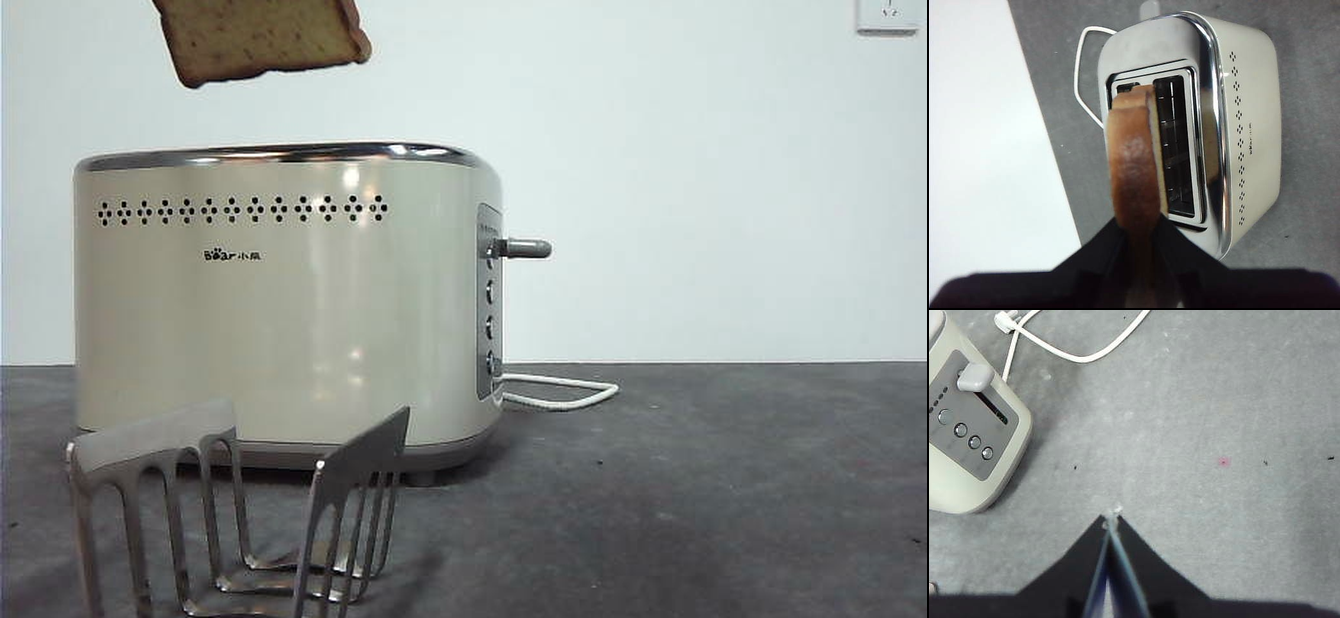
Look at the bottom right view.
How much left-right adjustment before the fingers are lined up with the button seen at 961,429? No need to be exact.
left 14 cm
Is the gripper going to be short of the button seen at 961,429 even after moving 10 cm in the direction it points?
yes
